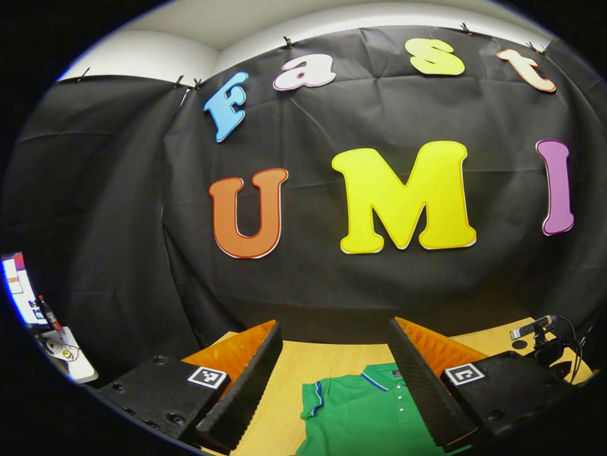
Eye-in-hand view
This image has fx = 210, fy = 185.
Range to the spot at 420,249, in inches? 15.8 in
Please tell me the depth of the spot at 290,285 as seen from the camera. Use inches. 19.5 in
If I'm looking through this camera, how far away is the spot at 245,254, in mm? 524 mm
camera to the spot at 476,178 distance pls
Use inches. 13.5 in
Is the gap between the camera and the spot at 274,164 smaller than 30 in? yes
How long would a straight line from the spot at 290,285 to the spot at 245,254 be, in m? 0.151 m
